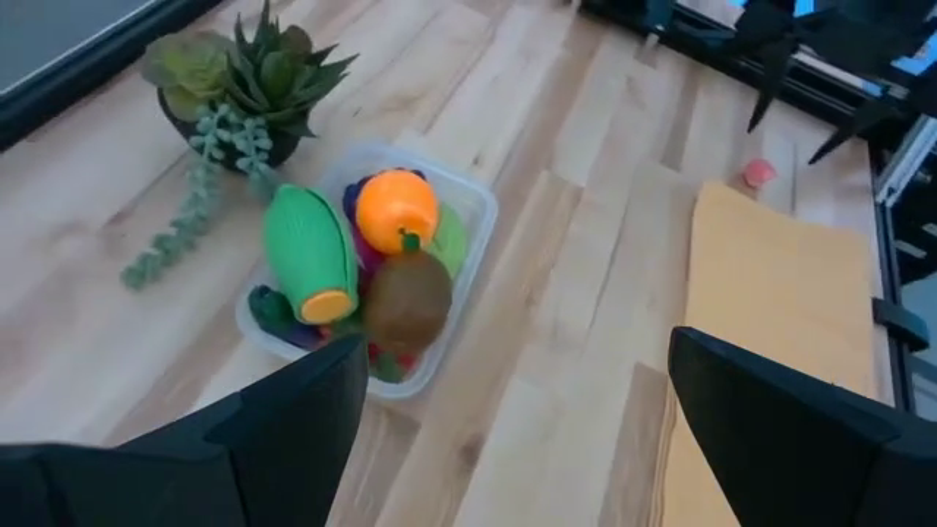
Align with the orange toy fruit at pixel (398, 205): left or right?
left
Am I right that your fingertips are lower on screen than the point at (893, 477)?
no
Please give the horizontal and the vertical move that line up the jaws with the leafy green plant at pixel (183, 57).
20.7 cm left / 8.1 cm up
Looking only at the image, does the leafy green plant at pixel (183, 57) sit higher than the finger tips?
yes
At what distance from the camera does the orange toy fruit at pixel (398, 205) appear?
roughly 28.8 cm
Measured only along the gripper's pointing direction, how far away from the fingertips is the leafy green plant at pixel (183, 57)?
roughly 25.0 cm
